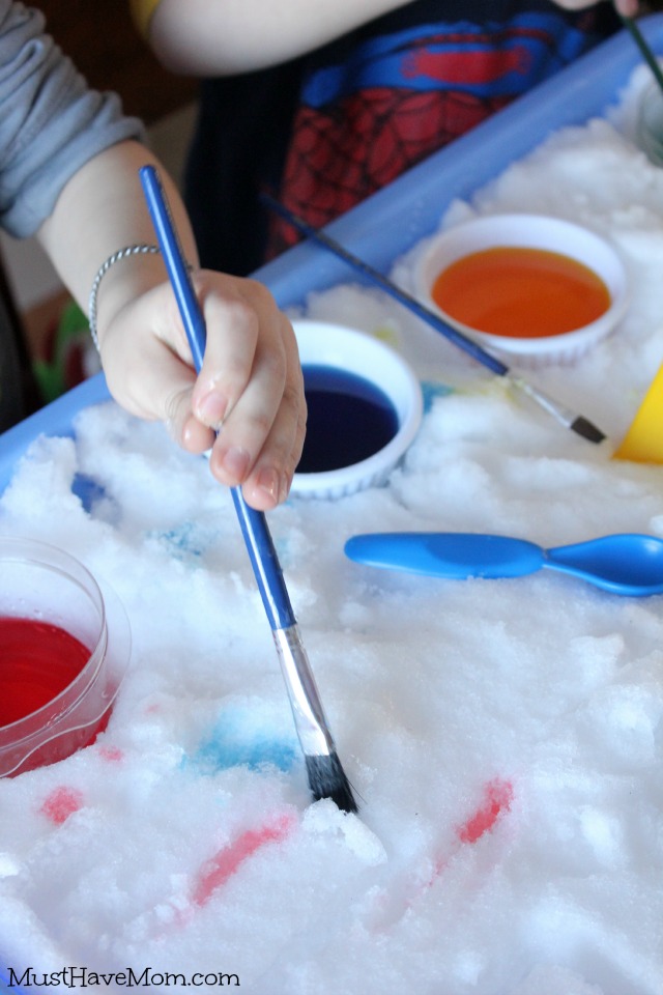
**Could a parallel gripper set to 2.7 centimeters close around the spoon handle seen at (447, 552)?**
Yes.

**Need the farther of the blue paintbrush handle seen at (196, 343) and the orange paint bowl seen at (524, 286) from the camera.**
orange paint bowl

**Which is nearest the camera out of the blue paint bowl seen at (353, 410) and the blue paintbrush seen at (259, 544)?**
blue paintbrush

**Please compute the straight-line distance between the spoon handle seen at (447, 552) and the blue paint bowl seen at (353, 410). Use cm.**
8.0

